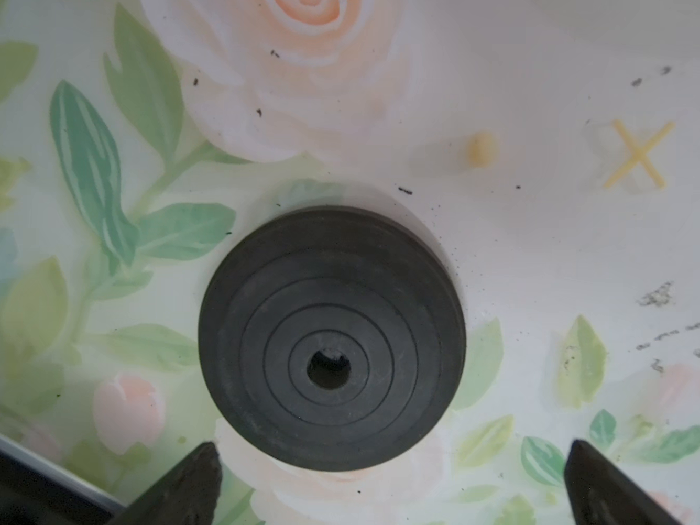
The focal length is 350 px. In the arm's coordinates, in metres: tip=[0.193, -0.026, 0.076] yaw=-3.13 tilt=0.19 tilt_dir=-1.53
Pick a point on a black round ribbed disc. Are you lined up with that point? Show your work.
Black round ribbed disc: pixel (332, 317)
Where the gripper would land: (399, 364)
Gap right in the image ≈ -0.025 m
Gap up in the image ≈ 0.019 m
Image right, in the arm's axes = (cos(yaw), sin(yaw)) = (cos(-3.13), sin(-3.13)) = (-1.000, -0.012)
Image up, in the arm's axes = (-sin(yaw), cos(yaw)) = (0.012, -1.000)
Move = gap right × image right + gap up × image up = -0.025 × (-1.000, -0.012) + 0.019 × (0.012, -1.000) = (0.025, -0.019) m
Goal = tip + move = (0.193, -0.026) + (0.025, -0.019) = (0.218, -0.045) m
Length of the move = √(0.025² + (-0.019)²) = 0.031 m
Lined up (within 0.02 m)? 0.031 ≥ 0.02, so no
